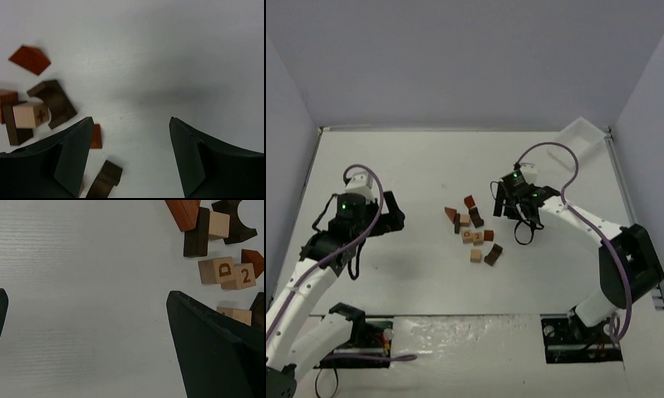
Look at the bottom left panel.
(1) In the direction the fingers point, how far is the red-brown wedge located at (181, 206) ahead of the jaws?
Solution: Roughly 0.181 m.
(2) How far should you strafe to line up with the red-brown wedge located at (181, 206)?
Solution: Right 0.105 m.
